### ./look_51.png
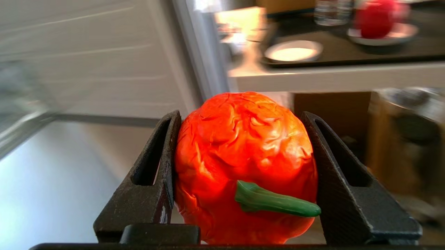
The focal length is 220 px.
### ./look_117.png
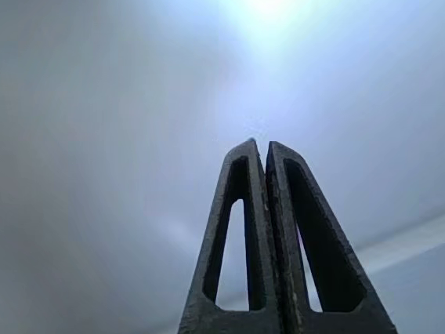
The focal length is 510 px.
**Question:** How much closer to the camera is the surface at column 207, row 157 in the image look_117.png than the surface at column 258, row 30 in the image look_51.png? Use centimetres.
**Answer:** 37.3 cm

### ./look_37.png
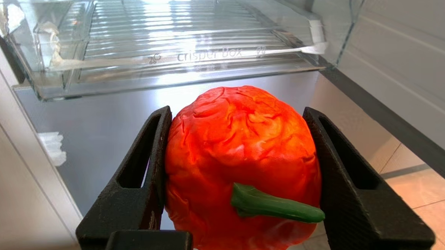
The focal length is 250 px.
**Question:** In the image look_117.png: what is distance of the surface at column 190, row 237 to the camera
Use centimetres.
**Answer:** about 35.2 cm

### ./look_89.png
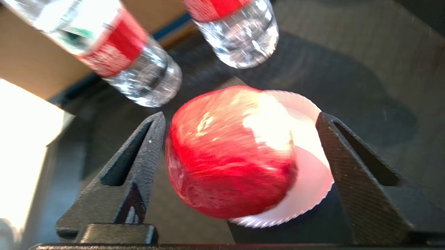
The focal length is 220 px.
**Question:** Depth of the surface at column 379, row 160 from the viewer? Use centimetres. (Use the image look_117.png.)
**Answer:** about 35.2 cm

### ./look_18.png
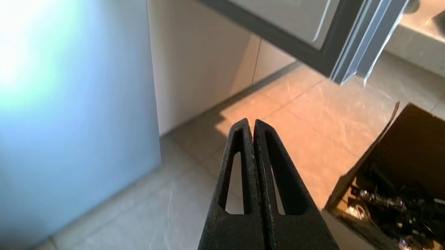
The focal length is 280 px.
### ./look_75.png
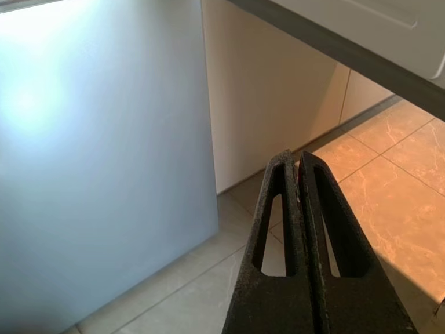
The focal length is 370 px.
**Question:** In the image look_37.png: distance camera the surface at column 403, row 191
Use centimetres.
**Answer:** about 123.2 cm

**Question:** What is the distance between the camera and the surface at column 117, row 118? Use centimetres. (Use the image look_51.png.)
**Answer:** about 47.2 cm

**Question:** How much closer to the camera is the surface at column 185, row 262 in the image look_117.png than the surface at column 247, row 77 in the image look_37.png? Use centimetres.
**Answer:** 15.9 cm

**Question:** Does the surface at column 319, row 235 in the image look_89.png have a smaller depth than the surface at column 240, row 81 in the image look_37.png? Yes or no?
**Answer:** yes

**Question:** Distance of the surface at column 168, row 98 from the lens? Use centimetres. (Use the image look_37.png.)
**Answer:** about 48.9 cm

